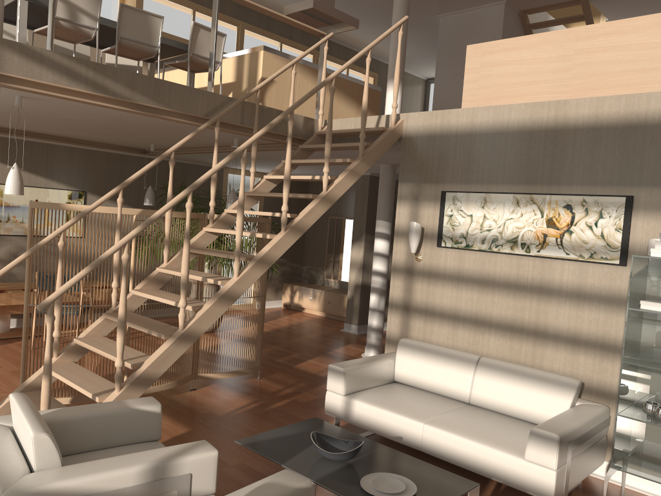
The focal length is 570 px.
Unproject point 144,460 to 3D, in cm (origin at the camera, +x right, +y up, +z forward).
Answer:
(-80, -92, 246)

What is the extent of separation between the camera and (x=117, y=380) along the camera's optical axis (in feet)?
11.3

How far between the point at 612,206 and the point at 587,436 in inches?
62.8

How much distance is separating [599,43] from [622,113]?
0.67m

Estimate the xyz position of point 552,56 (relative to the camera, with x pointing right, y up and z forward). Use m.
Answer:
(1.76, 1.52, 4.55)

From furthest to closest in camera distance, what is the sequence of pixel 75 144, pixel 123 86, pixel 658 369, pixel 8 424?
pixel 75 144 → pixel 123 86 → pixel 658 369 → pixel 8 424

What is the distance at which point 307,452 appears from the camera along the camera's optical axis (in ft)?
11.0

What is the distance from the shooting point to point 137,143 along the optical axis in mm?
7557

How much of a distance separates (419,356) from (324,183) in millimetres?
1586

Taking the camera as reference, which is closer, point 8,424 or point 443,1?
point 8,424

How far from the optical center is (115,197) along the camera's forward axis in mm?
8063

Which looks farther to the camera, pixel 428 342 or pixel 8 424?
pixel 428 342

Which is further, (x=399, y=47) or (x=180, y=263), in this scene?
(x=399, y=47)

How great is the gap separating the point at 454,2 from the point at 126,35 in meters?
5.37

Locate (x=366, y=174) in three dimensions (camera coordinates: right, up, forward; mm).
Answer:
(529, 1092, 8460)

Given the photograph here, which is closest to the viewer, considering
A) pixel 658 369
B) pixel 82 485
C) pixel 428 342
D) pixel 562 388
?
pixel 82 485

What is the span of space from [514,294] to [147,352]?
4.17 m

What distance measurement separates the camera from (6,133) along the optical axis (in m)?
6.87

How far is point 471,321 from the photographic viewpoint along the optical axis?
4.78 meters

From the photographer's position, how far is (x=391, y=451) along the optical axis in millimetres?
3480

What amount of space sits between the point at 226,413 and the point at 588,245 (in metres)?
3.13

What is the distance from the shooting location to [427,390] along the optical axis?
14.6ft

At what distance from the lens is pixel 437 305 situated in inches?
197
